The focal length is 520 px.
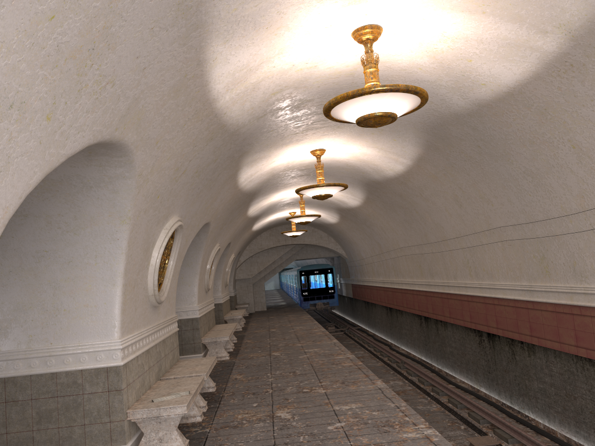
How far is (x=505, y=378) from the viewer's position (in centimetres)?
933

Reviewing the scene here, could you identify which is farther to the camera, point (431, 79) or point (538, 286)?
point (538, 286)

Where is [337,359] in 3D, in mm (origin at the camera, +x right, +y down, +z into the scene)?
(779, 2639, 9938)

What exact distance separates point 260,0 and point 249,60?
961 mm

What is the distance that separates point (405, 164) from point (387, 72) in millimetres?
3759

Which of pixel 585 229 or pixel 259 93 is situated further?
pixel 585 229

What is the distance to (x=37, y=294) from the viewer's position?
205 inches

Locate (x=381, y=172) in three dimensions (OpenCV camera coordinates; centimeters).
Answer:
(176, -107, 1081)

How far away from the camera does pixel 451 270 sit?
1123 cm

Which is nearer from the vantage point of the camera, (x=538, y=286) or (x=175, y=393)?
(x=175, y=393)

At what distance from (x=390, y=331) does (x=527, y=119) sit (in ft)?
43.0

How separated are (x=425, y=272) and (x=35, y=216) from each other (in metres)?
10.1

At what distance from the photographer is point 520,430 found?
7.37 m

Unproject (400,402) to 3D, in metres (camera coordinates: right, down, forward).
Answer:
(1.29, 2.26, 6.49)

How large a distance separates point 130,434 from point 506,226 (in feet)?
20.4

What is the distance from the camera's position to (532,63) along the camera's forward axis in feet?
16.6

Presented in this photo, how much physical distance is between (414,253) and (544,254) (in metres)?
6.28

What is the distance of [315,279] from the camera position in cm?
2879

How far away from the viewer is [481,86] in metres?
5.86

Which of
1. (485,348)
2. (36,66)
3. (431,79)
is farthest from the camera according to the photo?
(485,348)

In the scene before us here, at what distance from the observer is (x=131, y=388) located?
5.47m

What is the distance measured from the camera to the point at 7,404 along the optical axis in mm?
5102

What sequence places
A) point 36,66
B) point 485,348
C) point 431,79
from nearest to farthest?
point 36,66 → point 431,79 → point 485,348
